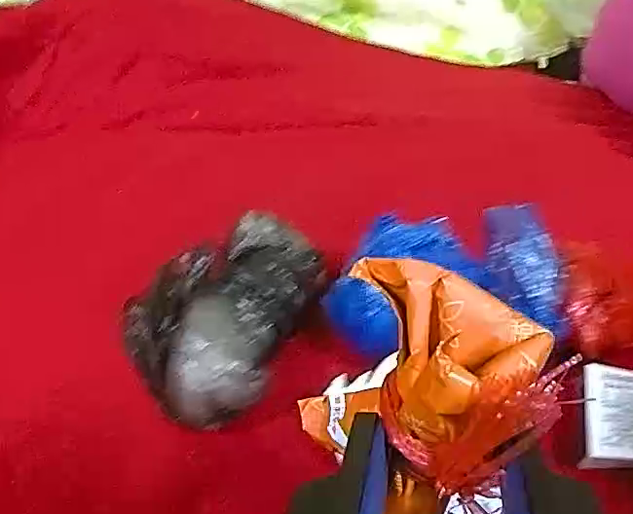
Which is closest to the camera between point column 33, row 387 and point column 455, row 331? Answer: point column 455, row 331
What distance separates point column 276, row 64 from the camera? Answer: 59.2 cm
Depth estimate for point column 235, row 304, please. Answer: 26.4 cm
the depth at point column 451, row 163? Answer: 45.7 cm
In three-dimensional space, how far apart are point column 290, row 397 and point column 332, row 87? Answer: 37.8 cm
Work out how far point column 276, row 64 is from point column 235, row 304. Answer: 39.3 cm
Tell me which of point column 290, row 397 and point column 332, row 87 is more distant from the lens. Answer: point column 332, row 87
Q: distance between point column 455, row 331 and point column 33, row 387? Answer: 23.8 cm
